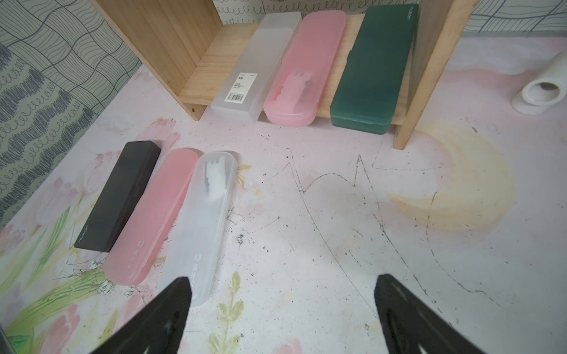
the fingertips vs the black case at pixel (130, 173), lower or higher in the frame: Lower.
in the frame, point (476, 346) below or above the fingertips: Below.
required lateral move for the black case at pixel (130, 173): Left.
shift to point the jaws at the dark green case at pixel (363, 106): Right 93 mm, up 50 mm.
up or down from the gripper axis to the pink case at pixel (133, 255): Down.
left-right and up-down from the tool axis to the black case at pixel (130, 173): Left 280 mm, down 78 mm.
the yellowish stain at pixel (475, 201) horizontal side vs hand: Right.
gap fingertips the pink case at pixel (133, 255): 308 mm.
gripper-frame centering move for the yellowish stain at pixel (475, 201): Right 234 mm, down 47 mm.
